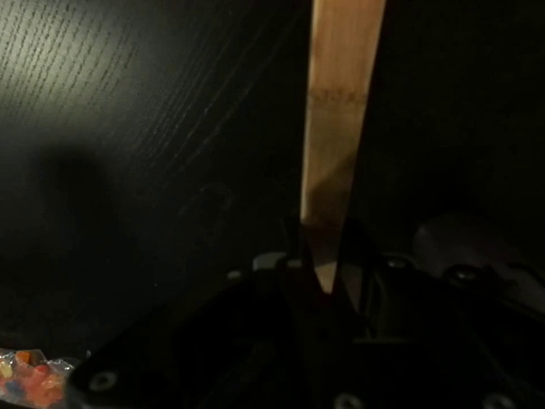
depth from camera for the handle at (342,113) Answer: 0.14 meters
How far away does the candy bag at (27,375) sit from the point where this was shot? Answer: 0.44 meters
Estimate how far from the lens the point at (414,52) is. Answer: 0.28 meters
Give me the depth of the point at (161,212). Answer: 0.35 meters
